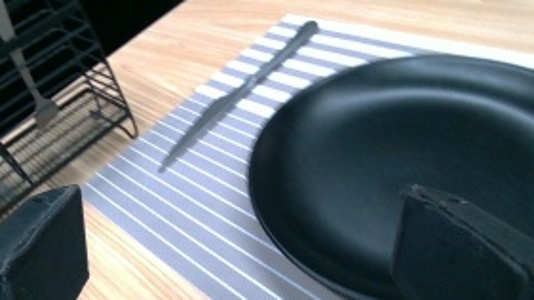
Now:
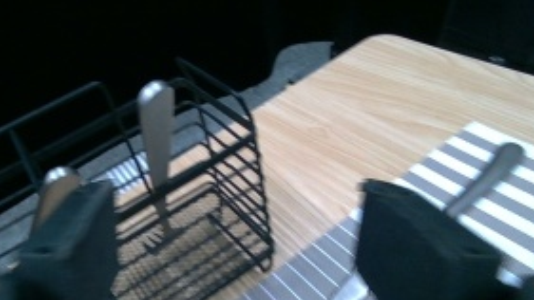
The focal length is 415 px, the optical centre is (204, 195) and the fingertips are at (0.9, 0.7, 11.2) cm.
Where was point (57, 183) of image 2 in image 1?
out of view
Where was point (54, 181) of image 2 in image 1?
out of view
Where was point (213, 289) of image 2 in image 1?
[83, 148]
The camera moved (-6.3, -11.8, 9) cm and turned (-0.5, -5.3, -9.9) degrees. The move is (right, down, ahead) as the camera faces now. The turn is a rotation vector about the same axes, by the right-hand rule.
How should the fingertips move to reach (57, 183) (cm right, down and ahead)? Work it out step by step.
In image 1: out of view, so can't triangulate
Depth ≈ 14.1 cm
Right of the camera = (x - centre x) * depth / focal length = (57 - 204) * 14.1 / 415 = -5.0 cm
Down from the camera = (y - centre y) * depth / focal length = (183 - 195) * 14.1 / 415 = -0.4 cm
Offset = (right, down, depth) - fingertips = (-5.0, -0.4, 14.1) - (0.9, 0.7, 11.2) = (-5.9, -1.1, 2.9) cm
Between the fingers? no
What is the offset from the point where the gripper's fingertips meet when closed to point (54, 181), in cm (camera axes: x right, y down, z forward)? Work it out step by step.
In image 1: out of view, so can't triangulate
Depth ≈ 14.1 cm
Right of the camera = (x - centre x) * depth / focal length = (54 - 204) * 14.1 / 415 = -5.1 cm
Down from the camera = (y - centre y) * depth / focal length = (181 - 195) * 14.1 / 415 = -0.5 cm
Offset = (right, down, depth) - fingertips = (-5.1, -0.5, 14.1) - (0.9, 0.7, 11.2) = (-6.0, -1.2, 2.9) cm
Between the fingers? no
